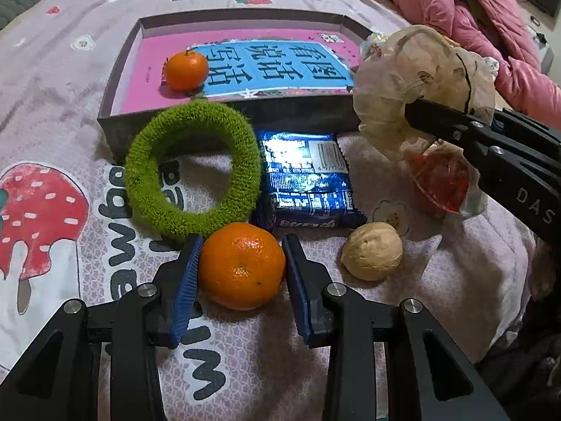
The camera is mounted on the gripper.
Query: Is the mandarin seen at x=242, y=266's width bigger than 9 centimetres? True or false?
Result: False
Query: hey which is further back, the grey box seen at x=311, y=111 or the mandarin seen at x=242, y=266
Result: The grey box is more distant.
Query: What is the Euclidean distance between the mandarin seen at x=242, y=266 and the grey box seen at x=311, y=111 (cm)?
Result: ~11.5 centimetres
